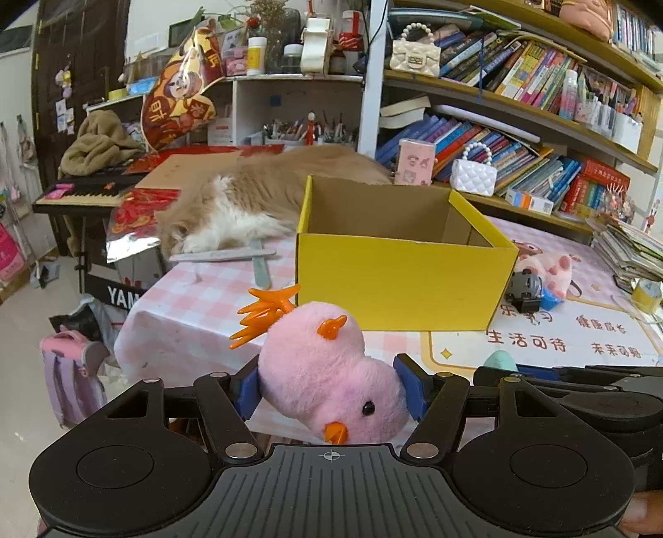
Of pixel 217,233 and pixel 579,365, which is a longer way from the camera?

Pixel 217,233.

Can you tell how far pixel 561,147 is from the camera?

70.2 cm.

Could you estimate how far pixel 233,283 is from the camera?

40.6 cm.

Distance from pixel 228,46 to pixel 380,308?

110.5 cm.

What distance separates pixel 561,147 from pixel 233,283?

99.7 cm.

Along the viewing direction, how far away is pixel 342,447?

6.2 cm.

